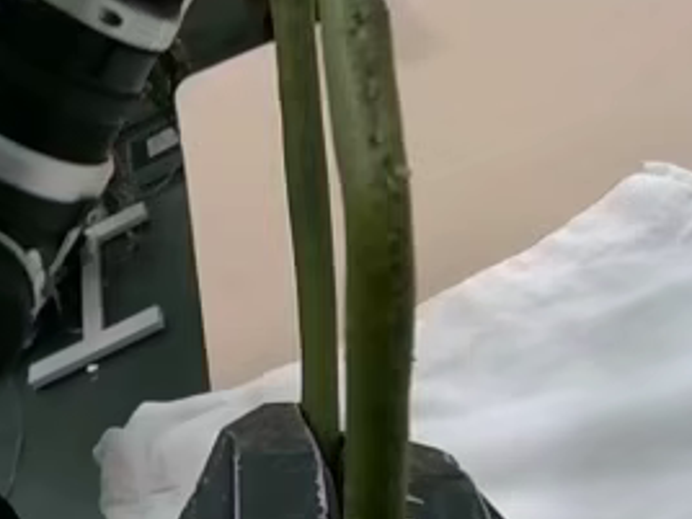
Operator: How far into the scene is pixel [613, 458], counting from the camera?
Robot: 30.2 cm.
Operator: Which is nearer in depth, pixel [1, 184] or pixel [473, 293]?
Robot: Pixel [1, 184].
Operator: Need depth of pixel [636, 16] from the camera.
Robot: 50.3 cm.
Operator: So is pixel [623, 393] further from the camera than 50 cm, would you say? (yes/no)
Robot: No.
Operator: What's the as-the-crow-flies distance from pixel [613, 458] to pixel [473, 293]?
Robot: 9.8 cm.
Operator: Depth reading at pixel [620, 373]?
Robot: 32.6 cm.
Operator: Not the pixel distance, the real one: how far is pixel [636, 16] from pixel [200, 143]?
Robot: 23.2 cm.
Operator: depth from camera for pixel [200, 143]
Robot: 57.8 cm.
